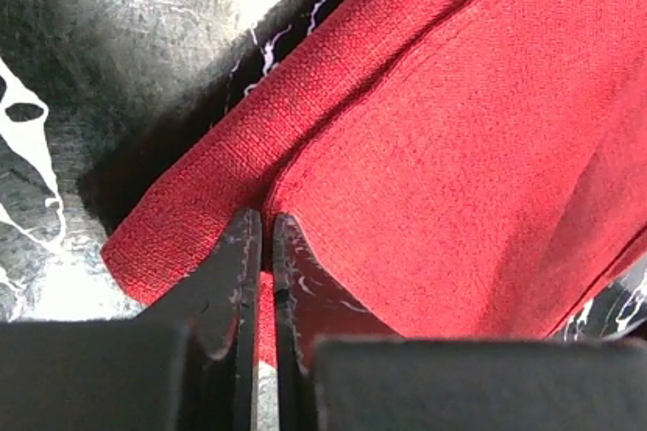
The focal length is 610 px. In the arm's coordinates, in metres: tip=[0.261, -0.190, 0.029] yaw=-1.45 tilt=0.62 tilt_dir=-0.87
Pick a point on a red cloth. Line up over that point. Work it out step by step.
Red cloth: pixel (504, 116)
Spot straight below the gripper: (237, 187)
Gap right in the picture ≈ 0.084 m
Gap up in the picture ≈ 0.008 m
Picture right, in the arm's axes = (cos(yaw), sin(yaw)) = (cos(-1.45), sin(-1.45)) = (0.121, -0.993)
Picture up, in the arm's axes = (-sin(yaw), cos(yaw)) = (0.993, 0.121)
Move = gap right * picture right + gap up * picture up = 0.084 * (0.121, -0.993) + 0.008 * (0.993, 0.121) = (0.018, -0.082) m
Goal = tip + move = (0.261, -0.190) + (0.018, -0.082) = (0.279, -0.272) m
Length of the move = sqrt(0.018^2 + (-0.082)^2) = 0.084 m
Lined up already (within 0.02 m)? 0.084 >= 0.02, so no
